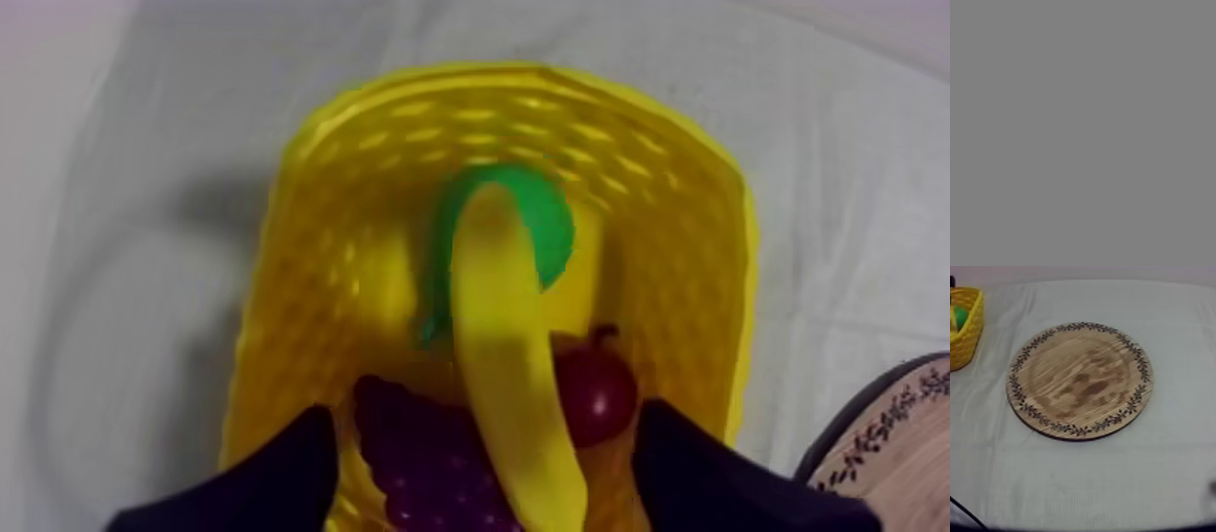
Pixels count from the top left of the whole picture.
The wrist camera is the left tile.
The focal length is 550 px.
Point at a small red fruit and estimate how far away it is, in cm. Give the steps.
Pixel: (597, 397)
Edges: (579, 347), (614, 437)
Span in pixels = sqrt((614 - 579)^2 + (437 - 347)^2) = 97 px
Actual span ≈ 4.7 cm
Distance from the camera = focal length * actual span / span in pixels = 550 * 4.7 / 97 = 26.6 cm
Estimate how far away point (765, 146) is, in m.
0.321
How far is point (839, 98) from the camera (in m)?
0.326
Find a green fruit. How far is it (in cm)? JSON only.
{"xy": [549, 226], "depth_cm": 26.5}
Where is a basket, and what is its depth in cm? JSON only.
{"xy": [687, 271], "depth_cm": 22.9}
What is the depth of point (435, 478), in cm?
23.4
